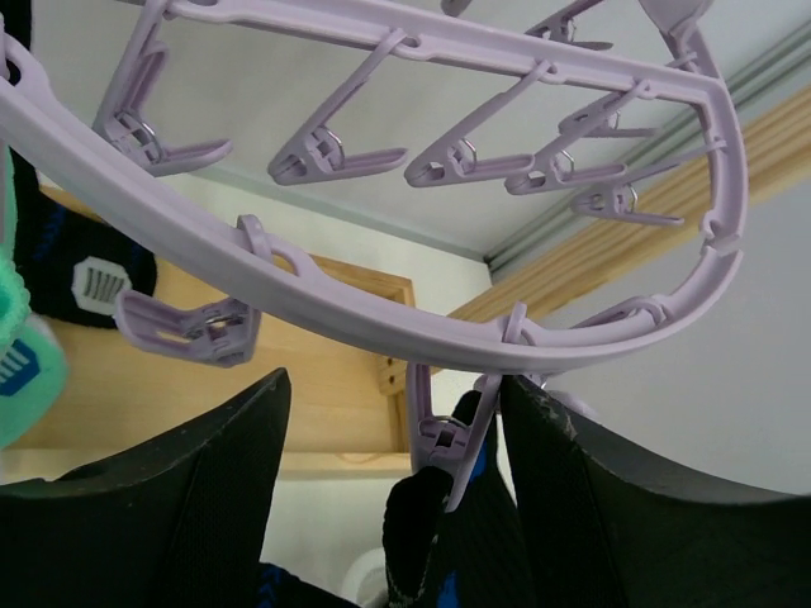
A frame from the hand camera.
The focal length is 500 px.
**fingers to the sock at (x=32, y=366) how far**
35.2 cm

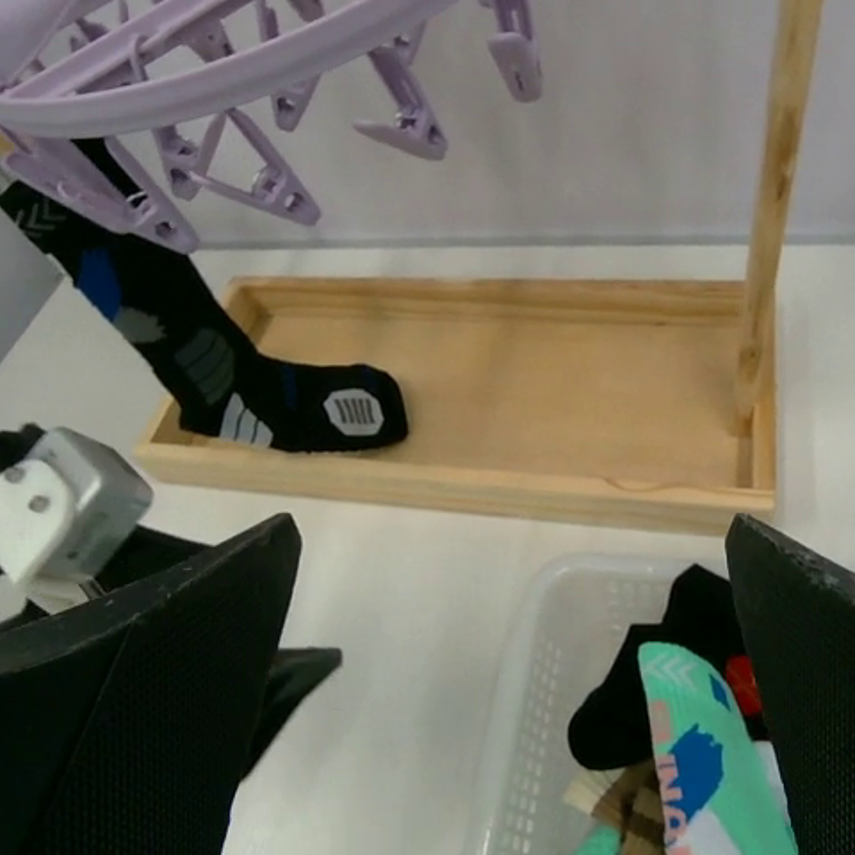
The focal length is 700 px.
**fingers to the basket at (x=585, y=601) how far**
32.8 cm

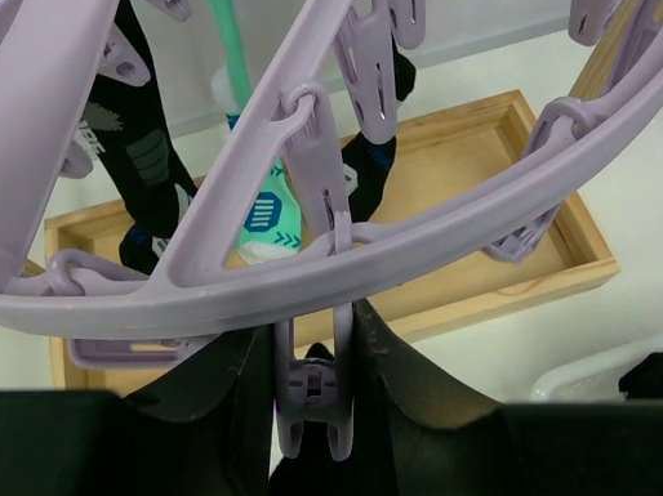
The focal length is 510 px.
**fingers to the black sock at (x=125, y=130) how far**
29.1 cm

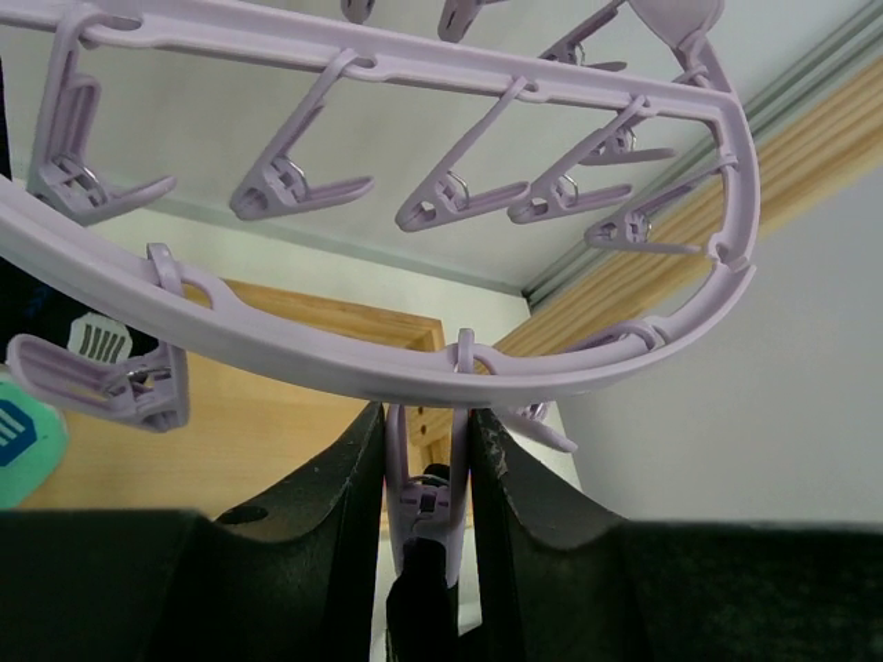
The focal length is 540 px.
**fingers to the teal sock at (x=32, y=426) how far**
36.8 cm

